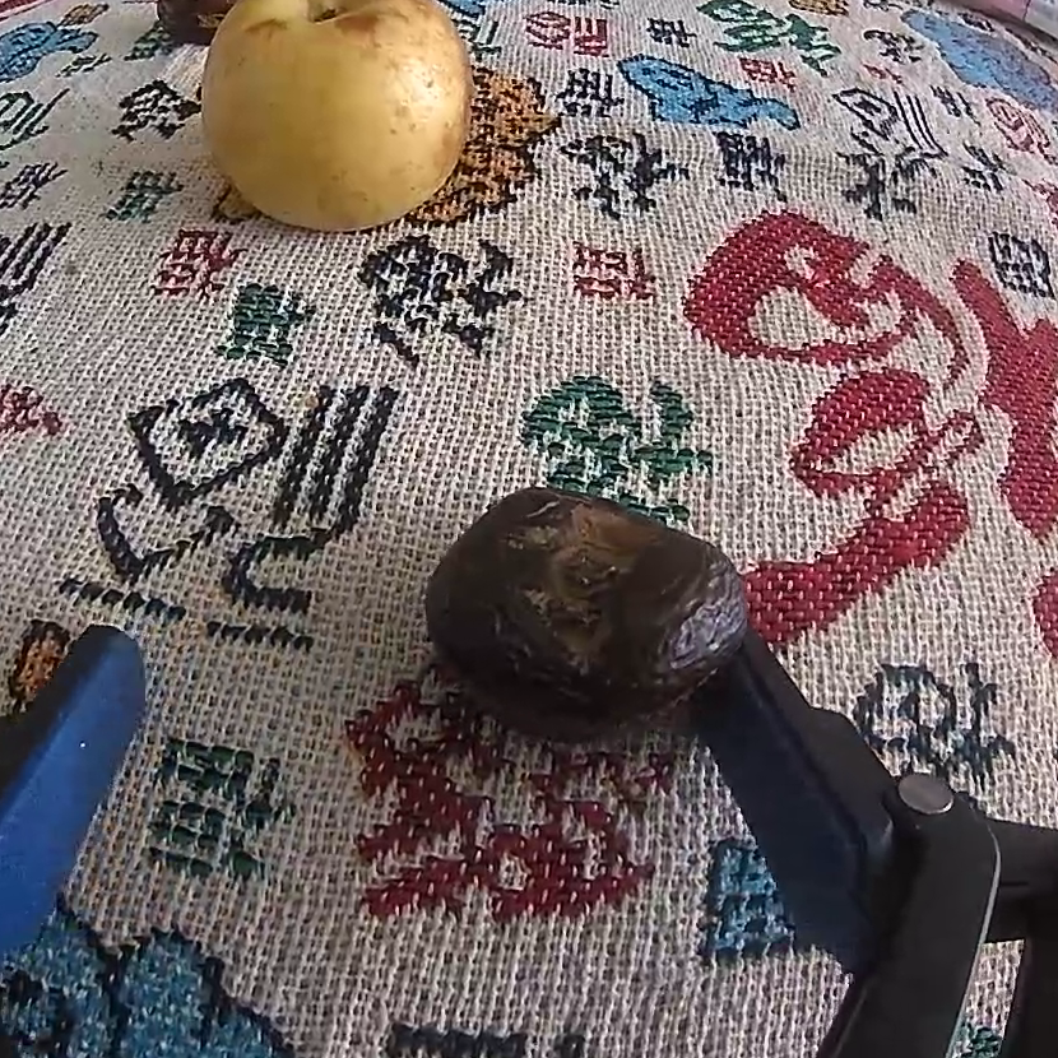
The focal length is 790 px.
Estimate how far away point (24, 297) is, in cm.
17.1
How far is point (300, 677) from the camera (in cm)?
11.6
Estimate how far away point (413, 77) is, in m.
0.15
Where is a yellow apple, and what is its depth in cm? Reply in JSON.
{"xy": [333, 78], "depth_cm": 14.7}
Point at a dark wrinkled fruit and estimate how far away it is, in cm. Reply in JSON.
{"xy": [580, 618], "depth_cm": 9.4}
